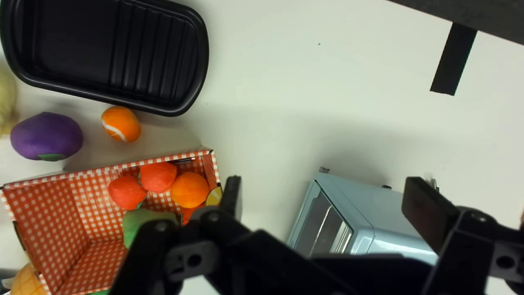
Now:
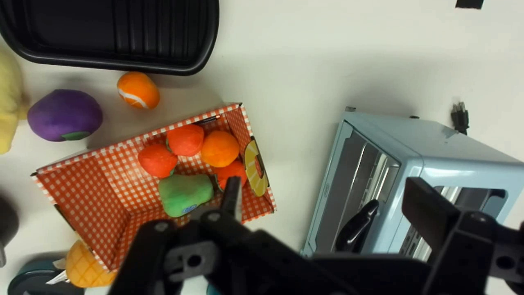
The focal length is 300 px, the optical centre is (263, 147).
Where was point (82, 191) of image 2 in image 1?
[46, 212]
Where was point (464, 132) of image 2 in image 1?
hidden
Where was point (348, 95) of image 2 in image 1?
[323, 157]
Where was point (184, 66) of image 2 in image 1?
[167, 108]
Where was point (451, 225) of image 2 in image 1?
on the gripper
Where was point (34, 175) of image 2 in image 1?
[1, 189]
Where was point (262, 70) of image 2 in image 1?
[243, 122]
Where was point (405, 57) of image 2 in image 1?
[380, 129]
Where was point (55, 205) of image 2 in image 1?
[14, 222]
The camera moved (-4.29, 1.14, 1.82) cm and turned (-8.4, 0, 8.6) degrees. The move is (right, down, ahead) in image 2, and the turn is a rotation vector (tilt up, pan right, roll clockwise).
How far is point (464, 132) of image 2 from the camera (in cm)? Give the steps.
Match in image 1: hidden, so can't triangulate
Depth: about 57.7 cm
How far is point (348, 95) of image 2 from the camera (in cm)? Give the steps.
Match in image 1: (323, 157)
Lens distortion: small
With the camera's turn undone = (323, 157) rotated by (8.4, 0, -8.6) degrees = (321, 104)
Disparity in x = 321 - 348 = -27 px
Pixels from centre = 321 - 263 = 58 px
Depth = (focal length * move right - pixels from centre * move ahead) / disparity = (300 * (-4.29) - 58 * 1.82) / (-27) = (-1287 - 105.56) / (-27) = -1392.56 / (-27) = 51.6 cm
